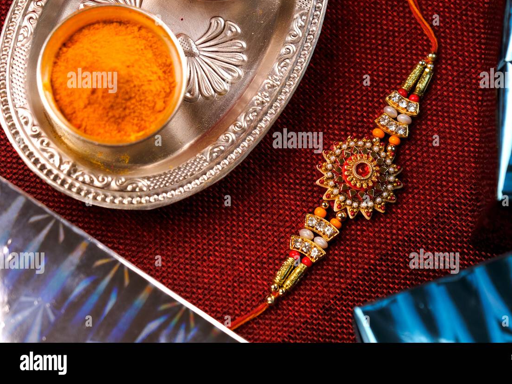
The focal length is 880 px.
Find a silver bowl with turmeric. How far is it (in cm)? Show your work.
Pixel: (111, 75)
Edge pixels: (38, 84), (185, 67)
Size in pixels = sqrt((185 - 38)**2 + (84 - 67)**2) = 148 px
Actual size ~ 5.2 cm
Depth = focal length * actual size / size in pixels = 880 * 5.2 / 148 = 30.9 cm
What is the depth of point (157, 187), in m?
0.32
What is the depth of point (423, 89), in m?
0.34
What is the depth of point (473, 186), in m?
0.34
